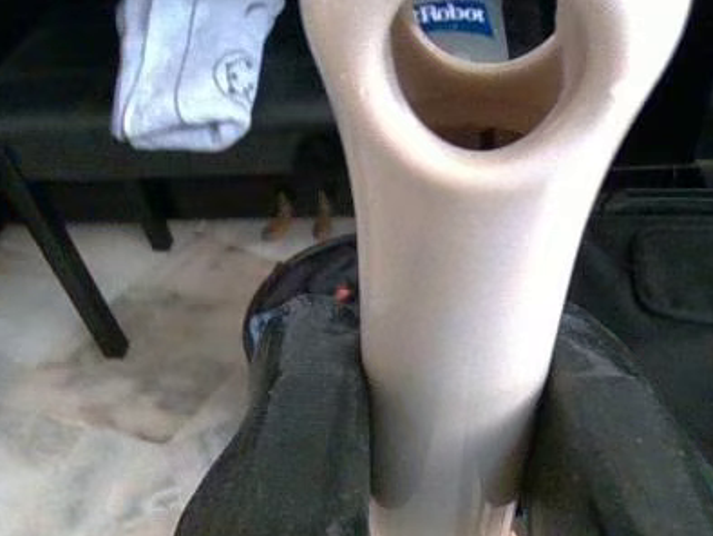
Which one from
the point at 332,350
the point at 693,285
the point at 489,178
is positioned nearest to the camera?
the point at 489,178

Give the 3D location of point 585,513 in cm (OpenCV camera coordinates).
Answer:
(2.0, 2.1, 6.1)

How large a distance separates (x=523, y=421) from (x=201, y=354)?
111.0cm

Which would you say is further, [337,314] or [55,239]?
[55,239]

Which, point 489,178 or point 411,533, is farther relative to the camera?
point 411,533

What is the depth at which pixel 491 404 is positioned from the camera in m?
0.07

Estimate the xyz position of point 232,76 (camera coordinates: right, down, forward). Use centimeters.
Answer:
(-12.8, -19.8, 77.5)

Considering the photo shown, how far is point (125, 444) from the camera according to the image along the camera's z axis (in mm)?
1046

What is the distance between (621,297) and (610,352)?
79.8 cm

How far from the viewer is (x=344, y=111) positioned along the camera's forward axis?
6.1 cm

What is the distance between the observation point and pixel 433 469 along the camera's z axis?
0.267 ft

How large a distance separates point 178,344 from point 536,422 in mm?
1135

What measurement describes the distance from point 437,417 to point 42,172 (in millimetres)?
919

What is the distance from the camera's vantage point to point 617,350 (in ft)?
0.27

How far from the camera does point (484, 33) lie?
2.568ft

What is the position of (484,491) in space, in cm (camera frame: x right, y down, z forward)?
(1.5, 2.6, 8.4)

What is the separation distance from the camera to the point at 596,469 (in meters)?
0.06

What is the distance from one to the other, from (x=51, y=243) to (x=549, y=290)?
3.359ft

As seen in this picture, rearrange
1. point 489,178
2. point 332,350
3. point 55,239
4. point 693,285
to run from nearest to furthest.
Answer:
point 489,178 < point 332,350 < point 693,285 < point 55,239

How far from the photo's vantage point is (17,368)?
118.1 centimetres

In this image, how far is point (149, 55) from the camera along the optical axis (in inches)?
31.11

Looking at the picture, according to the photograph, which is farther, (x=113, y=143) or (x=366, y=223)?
(x=113, y=143)

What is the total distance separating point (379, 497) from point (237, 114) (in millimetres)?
710
